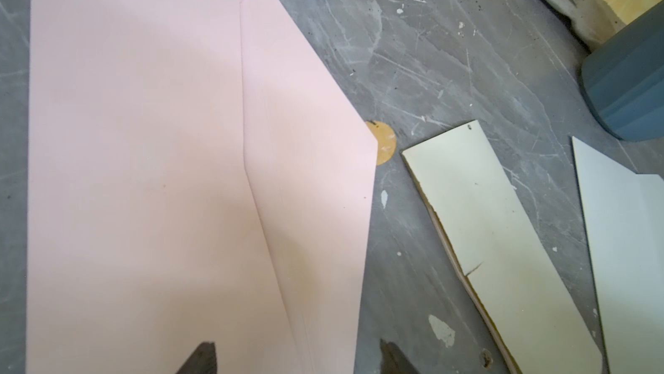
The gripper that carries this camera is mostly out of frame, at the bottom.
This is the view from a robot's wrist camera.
range to the pink envelope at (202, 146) from gripper tips:
103 millimetres
